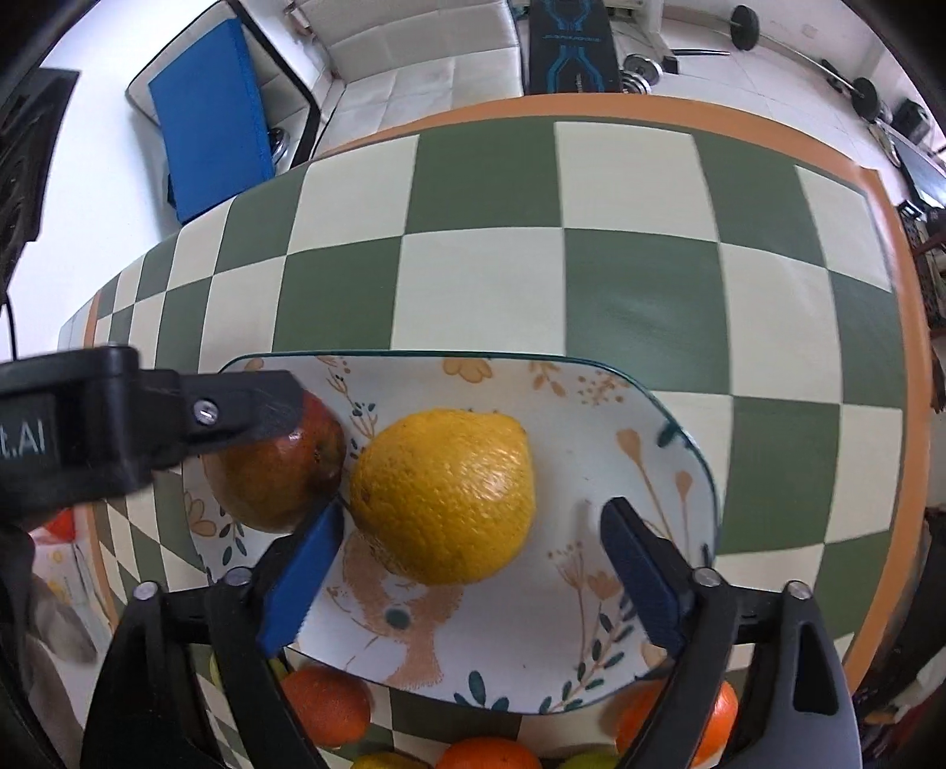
in this photo, which way does the oval plate at pixel 543,636 have to slide to end up at the orange at pixel 330,700: right or left?

left

In the image, to move the small yellow citrus at pixel 441,487 to the oval plate at pixel 543,636, is the direction down or up?

down

Quick one: the small yellow citrus at pixel 441,487 wider than 1.2 in? Return a boolean.

true

In the wrist camera image, which vertical direction is the orange at pixel 330,700 from the small yellow citrus at pixel 441,487? Reply with down or up.

down

